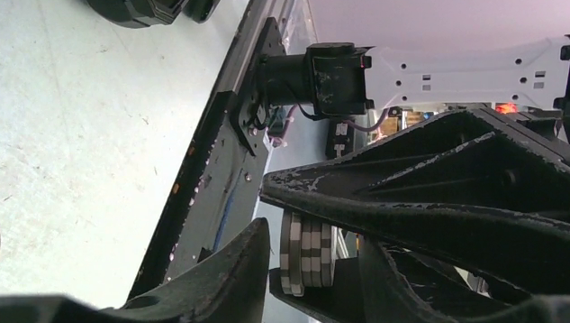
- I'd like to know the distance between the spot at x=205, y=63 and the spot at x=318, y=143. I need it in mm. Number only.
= 446
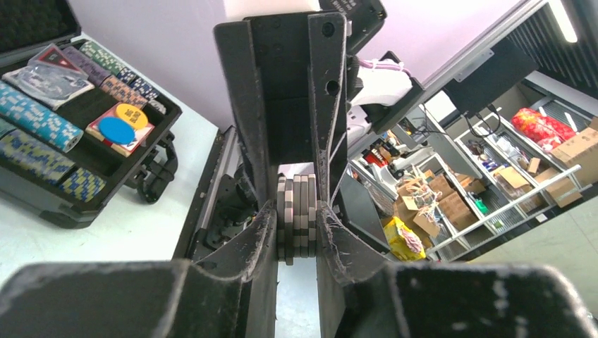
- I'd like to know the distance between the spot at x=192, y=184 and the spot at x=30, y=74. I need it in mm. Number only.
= 289
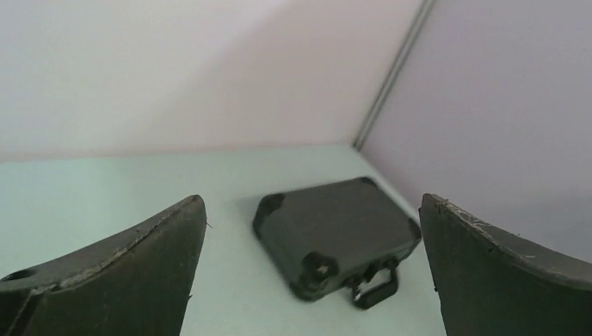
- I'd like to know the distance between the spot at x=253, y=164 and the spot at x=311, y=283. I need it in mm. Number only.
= 409
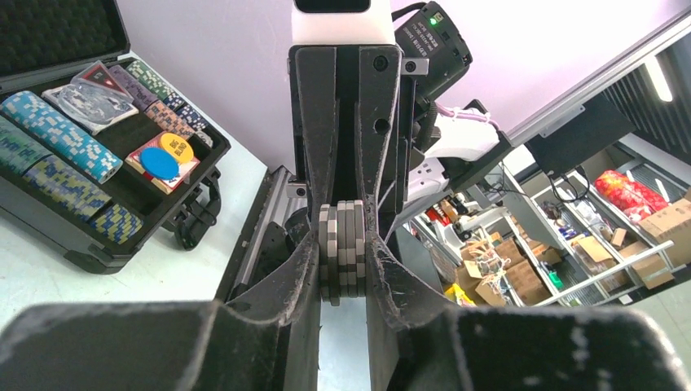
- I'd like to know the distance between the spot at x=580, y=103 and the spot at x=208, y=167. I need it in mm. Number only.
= 755
